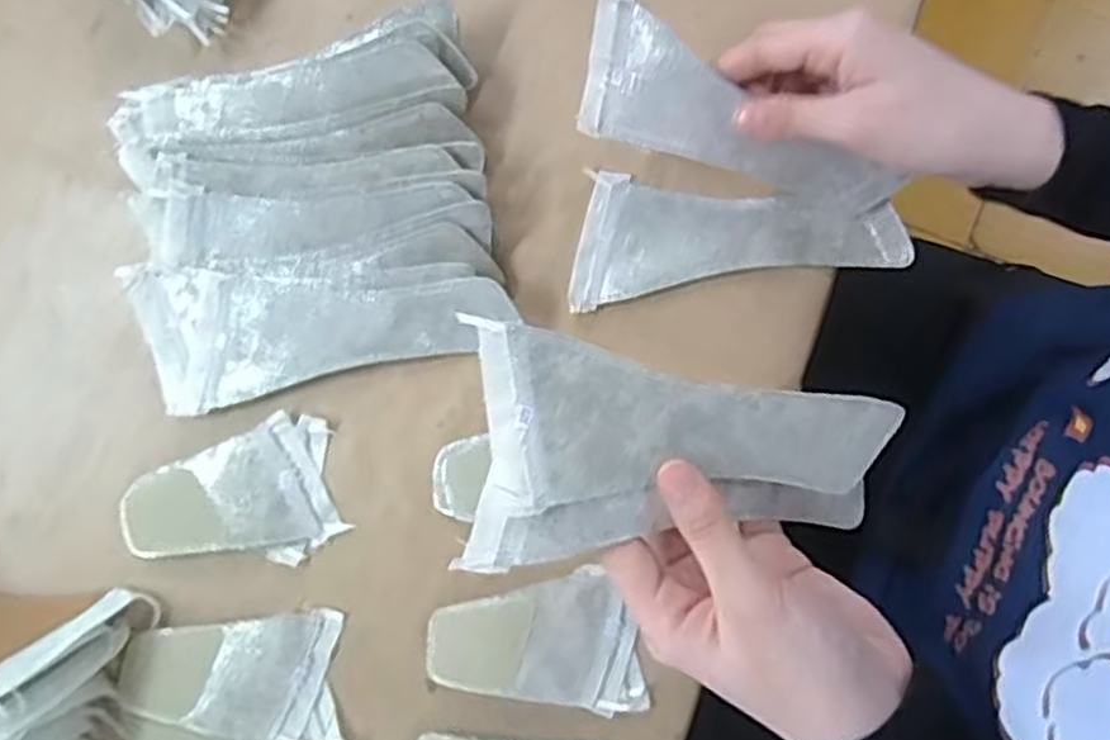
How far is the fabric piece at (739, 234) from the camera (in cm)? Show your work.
Edges: (570, 274), (904, 226)
Real size: about 16.7 cm
Size in the image = sqrt((904 - 570)^2 + (274 - 226)^2) = 337 px
Focal length: about 870 px
Depth = focal length * real size / size in the image = 870 * 16.7 / 337 = 43.1 cm
